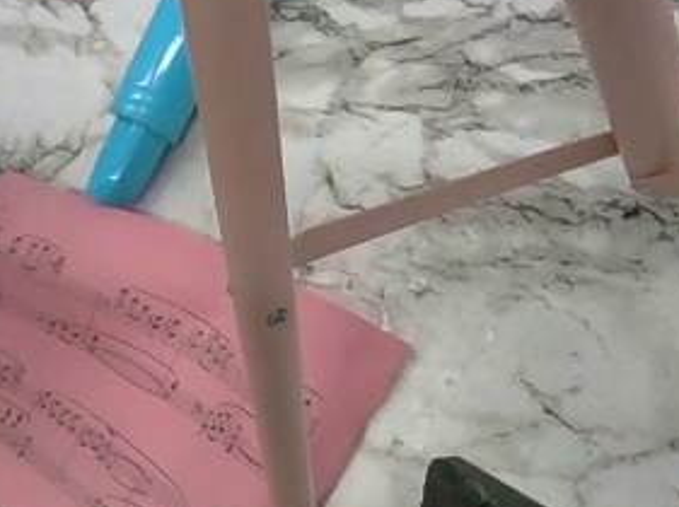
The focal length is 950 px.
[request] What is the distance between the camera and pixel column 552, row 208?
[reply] Estimated at 33.5 cm.
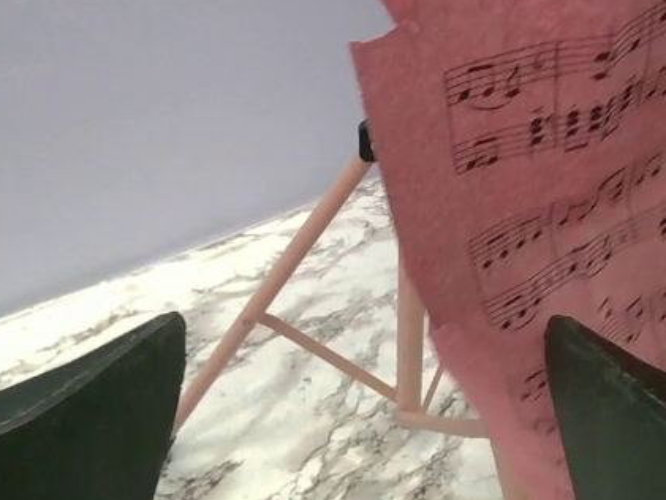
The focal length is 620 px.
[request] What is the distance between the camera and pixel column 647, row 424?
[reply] Estimated at 8.6 cm.
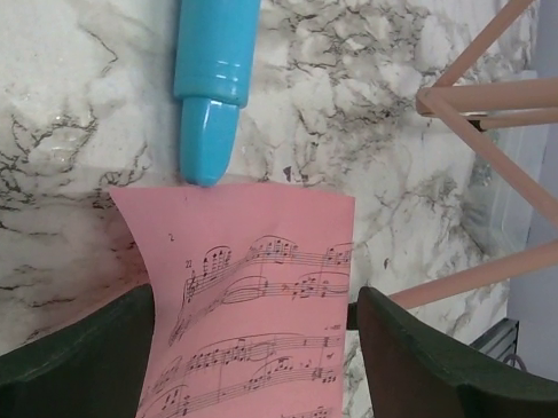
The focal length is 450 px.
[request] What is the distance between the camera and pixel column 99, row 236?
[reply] Estimated at 17.7 cm.
